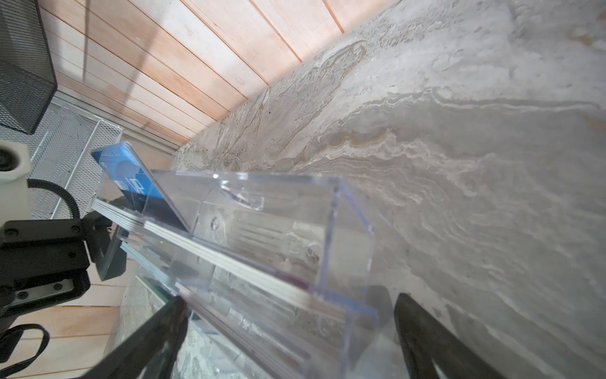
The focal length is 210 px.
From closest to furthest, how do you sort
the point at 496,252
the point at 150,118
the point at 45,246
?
1. the point at 496,252
2. the point at 45,246
3. the point at 150,118

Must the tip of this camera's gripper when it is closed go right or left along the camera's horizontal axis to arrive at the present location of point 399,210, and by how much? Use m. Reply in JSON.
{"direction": "right", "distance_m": 0.067}

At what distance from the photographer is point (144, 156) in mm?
659

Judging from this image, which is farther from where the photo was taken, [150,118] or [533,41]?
[150,118]

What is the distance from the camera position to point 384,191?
13.7 cm

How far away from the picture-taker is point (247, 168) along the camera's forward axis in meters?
0.28

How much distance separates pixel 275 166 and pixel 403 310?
17.4 cm

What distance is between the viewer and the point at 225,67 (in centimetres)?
35.4

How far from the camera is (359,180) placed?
0.15 meters

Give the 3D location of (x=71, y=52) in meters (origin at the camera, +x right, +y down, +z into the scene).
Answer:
(-0.414, -0.239, 0.404)

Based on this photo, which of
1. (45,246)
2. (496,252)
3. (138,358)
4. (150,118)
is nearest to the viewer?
(138,358)

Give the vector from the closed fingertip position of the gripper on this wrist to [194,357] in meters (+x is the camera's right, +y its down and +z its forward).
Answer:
(-0.102, 0.126, 0.138)

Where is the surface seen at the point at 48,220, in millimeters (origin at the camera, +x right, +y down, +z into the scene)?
(-221, 30, 194)

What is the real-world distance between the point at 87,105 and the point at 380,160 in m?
0.73

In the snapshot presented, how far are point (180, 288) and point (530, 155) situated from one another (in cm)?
16.9

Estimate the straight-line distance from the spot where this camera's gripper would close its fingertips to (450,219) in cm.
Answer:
9.1

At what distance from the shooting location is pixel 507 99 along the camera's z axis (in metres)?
0.11

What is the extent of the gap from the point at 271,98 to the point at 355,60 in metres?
0.13

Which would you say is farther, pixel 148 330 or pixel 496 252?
pixel 496 252

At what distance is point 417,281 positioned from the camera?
0.11 m

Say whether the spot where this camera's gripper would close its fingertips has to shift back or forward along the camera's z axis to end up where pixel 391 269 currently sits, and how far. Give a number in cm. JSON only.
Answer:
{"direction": "forward", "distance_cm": 2.6}

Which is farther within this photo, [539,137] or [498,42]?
[498,42]

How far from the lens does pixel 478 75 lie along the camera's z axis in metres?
0.12

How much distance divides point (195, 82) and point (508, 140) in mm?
446

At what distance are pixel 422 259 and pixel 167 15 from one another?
0.40 metres

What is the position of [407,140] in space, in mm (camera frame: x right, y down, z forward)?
(77, -28, 136)

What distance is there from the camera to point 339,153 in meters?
0.17
